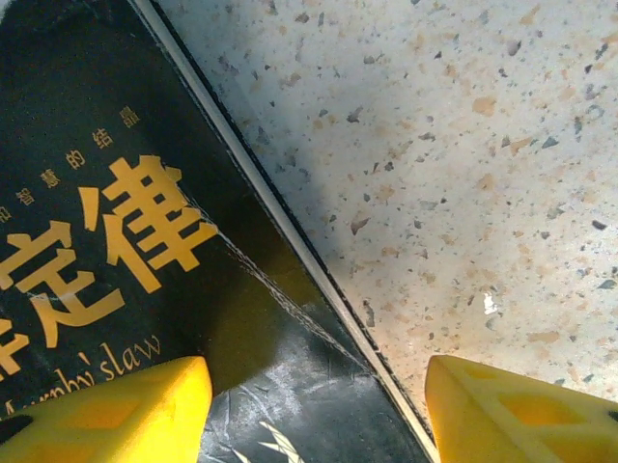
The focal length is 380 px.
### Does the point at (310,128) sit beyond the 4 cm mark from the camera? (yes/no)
Yes.

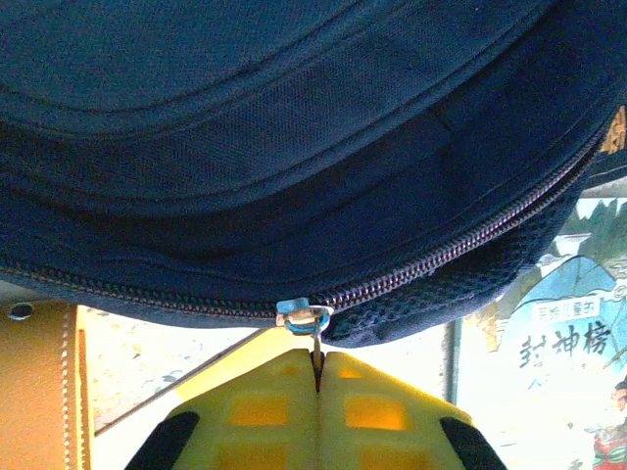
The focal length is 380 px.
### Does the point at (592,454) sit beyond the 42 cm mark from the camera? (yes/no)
No.

